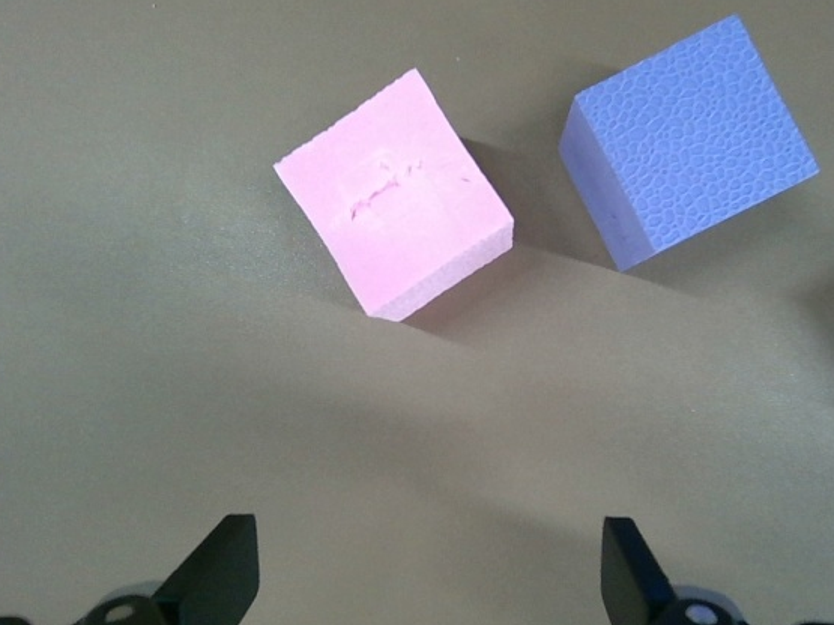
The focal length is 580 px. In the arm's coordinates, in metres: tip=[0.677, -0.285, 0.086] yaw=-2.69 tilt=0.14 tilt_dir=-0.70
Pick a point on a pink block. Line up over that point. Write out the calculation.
Pink block: pixel (409, 218)
Where the gripper would land: (455, 480)
Gap right in the picture ≈ -0.008 m
Gap up in the picture ≈ 0.102 m
Picture right, in the arm's axes = (cos(yaw), sin(yaw)) = (cos(-2.69), sin(-2.69)) = (-0.900, -0.436)
Picture up, in the arm's axes = (-sin(yaw), cos(yaw)) = (0.436, -0.900)
Move = gap right × picture right + gap up × picture up = -0.008 × (-0.900, -0.436) + 0.102 × (0.436, -0.900) = (0.052, -0.088) m
New position = tip + move = (0.677, -0.285) + (0.052, -0.088) = (0.729, -0.373) m
Length of the move = √(0.052² + (-0.088)²) = 0.102 m
Lined up before moving (within 0.02 m)? 0.102 ≥ 0.02, so no
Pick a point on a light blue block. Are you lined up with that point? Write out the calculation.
Light blue block: pixel (687, 138)
Where the gripper would land: (455, 480)
Gap right in the picture ≈ 0.085 m
Gap up in the picture ≈ 0.124 m
Picture right, in the arm's axes = (cos(yaw), sin(yaw)) = (cos(-2.69), sin(-2.69)) = (-0.900, -0.436)
Picture up, in the arm's axes = (-sin(yaw), cos(yaw)) = (0.436, -0.900)
Move = gap right × picture right + gap up × picture up = 0.085 × (-0.900, -0.436) + 0.124 × (0.436, -0.900) = (-0.022, -0.149) m
New position = tip + move = (0.677, -0.285) + (-0.022, -0.149) = (0.655, -0.434) m
Length of the move = √((-0.022)² + (-0.149)²) = 0.151 m
Lined up (within 0.02 m)? 0.151 ≥ 0.02, so no
